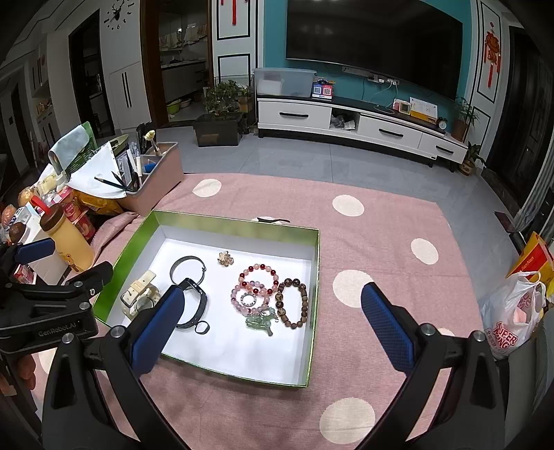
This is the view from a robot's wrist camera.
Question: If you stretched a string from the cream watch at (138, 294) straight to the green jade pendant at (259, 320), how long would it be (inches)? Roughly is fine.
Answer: ~6 inches

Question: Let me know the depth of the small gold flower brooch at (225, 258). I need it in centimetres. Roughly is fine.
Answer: That's 33 centimetres.

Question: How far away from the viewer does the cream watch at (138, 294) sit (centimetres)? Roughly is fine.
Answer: The cream watch at (138, 294) sits about 22 centimetres away.

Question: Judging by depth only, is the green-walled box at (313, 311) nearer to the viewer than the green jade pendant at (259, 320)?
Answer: yes

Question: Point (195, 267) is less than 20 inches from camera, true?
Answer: yes

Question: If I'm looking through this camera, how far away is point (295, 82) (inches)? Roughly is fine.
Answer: Depth: 55 inches.

